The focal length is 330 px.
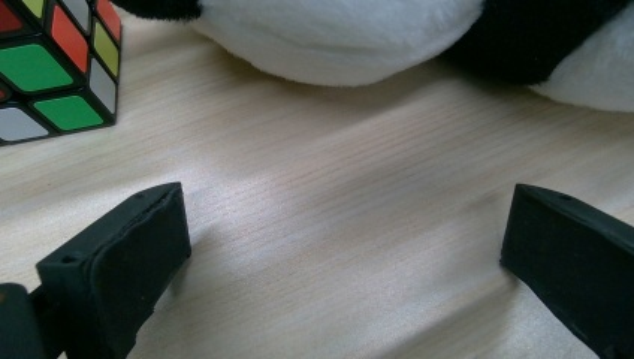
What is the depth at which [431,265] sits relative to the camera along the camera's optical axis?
0.313 feet

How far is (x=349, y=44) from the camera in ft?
0.251

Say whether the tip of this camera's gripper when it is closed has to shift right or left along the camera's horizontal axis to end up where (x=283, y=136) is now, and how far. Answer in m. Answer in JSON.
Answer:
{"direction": "left", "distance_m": 0.022}

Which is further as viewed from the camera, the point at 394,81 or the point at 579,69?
the point at 394,81

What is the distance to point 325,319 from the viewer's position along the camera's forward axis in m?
0.089

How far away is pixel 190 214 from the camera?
0.102 meters

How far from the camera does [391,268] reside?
9.5cm

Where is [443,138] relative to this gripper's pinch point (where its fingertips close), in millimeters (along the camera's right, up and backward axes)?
(35, 22, -1)

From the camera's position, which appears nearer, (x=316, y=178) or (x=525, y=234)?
(x=525, y=234)

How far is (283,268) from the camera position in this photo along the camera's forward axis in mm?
95

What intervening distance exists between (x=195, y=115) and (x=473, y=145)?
10.0 centimetres

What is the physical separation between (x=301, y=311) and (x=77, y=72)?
97 millimetres

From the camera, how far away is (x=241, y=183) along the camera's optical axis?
10.7 cm

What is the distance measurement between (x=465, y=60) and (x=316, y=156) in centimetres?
7.4

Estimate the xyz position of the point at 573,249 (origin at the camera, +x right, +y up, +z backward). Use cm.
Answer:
(5.2, -1.4, -6.5)

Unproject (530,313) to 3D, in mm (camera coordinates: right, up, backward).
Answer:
(59, -37, -90)

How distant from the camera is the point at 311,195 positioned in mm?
105

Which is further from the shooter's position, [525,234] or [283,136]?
[283,136]

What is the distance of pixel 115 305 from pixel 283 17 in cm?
6.8

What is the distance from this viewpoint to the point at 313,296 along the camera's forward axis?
0.092 m

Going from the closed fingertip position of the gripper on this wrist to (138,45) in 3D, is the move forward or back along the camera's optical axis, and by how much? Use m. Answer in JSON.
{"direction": "forward", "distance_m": 0.021}

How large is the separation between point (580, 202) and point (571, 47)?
1.57 inches

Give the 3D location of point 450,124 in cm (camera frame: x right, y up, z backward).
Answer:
(4.8, 2.0, -11.7)

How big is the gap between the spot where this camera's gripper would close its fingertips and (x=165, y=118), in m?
0.072

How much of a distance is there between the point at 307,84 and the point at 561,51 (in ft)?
0.259
